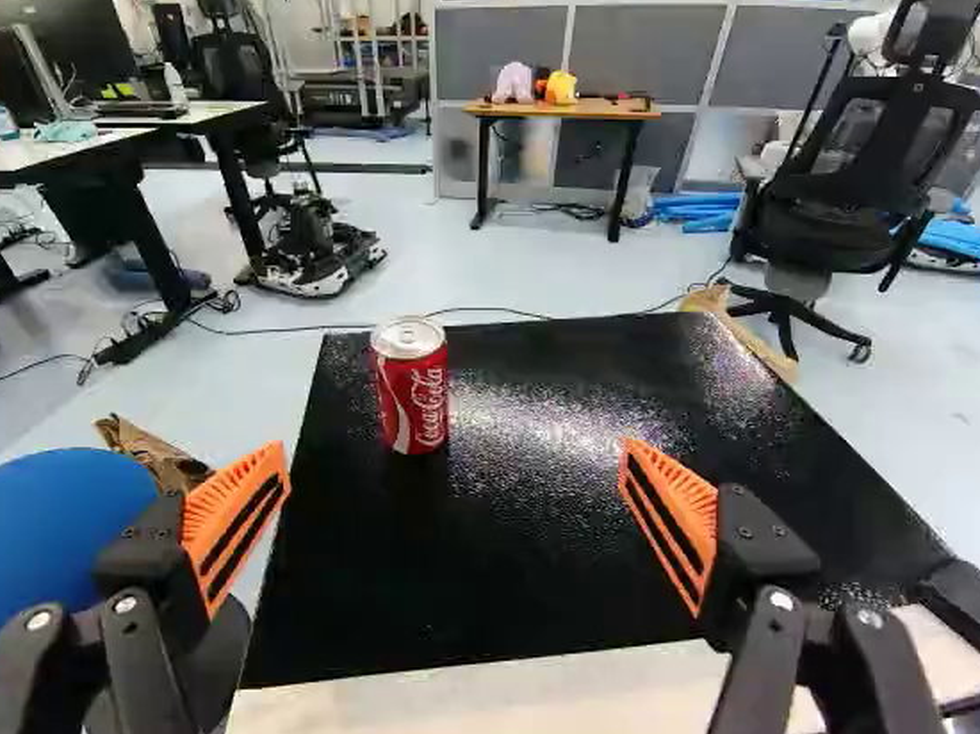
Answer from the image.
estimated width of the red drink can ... 5.4 cm
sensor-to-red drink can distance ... 31.4 cm
